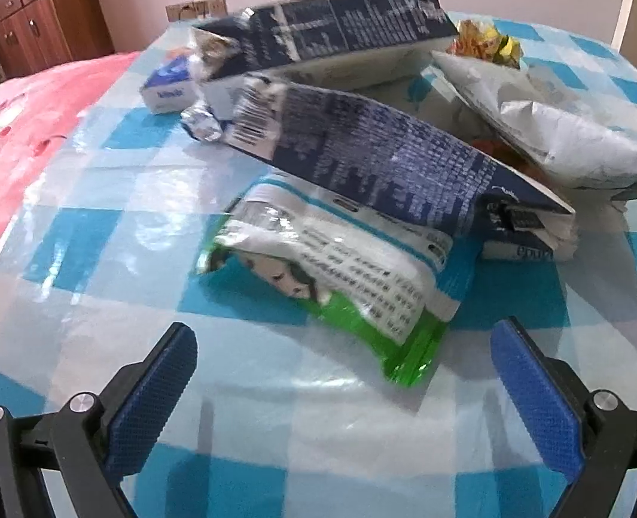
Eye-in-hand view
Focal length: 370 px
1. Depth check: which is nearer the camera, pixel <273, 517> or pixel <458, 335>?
pixel <273, 517>
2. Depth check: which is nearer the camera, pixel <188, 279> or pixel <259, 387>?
pixel <259, 387>
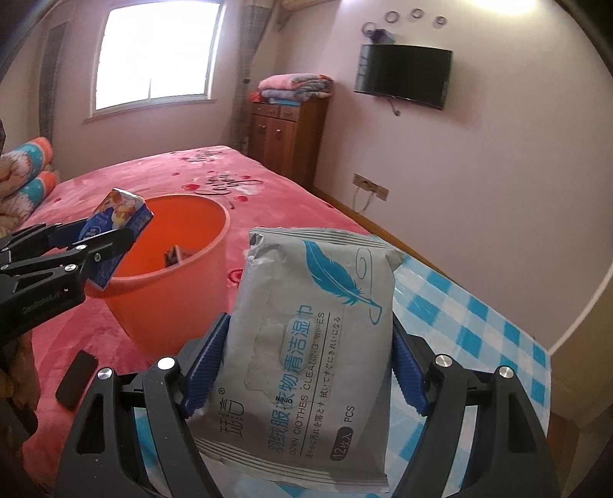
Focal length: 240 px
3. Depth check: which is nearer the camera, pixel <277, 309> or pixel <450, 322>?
pixel <277, 309>
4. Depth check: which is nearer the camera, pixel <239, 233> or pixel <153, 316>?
pixel <153, 316>
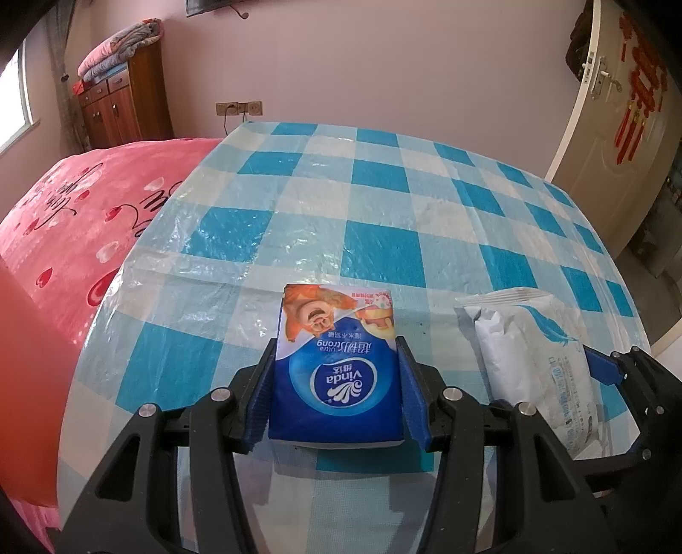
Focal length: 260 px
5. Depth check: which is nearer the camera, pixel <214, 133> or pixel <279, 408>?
pixel <279, 408>
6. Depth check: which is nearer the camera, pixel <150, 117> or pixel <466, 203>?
pixel <466, 203>
